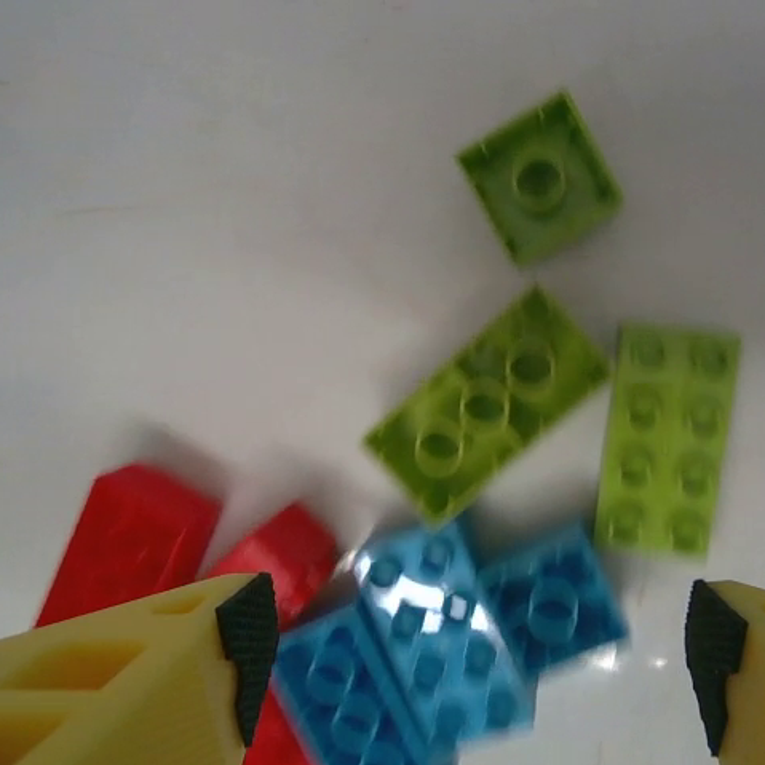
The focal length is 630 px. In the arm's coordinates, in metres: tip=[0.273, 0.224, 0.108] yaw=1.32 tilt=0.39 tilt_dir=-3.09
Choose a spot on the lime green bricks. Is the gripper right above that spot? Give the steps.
Lime green bricks: pixel (483, 408)
Going straight down, the gripper lands at: (517, 468)
Gap right in the picture ≈ -0.008 m
Gap up in the picture ≈ 0.021 m
Picture right, in the arm's axes = (cos(yaw), sin(yaw)) = (cos(1.32), sin(1.32)) = (0.248, 0.969)
Picture up, in the arm's axes = (-sin(yaw), cos(yaw)) = (-0.969, 0.248)
Move = gap right · picture right + gap up · picture up = -0.008 · (0.248, 0.969) + 0.021 · (-0.969, 0.248) = (-0.022, -0.003) m
Goal = tip + move = (0.273, 0.224) + (-0.022, -0.003) = (0.251, 0.221) m
Distance to move = √((-0.022)² + (-0.003)²) = 0.022 m
Lined up (within 0.02 m)? 0.022 ≥ 0.02, so no
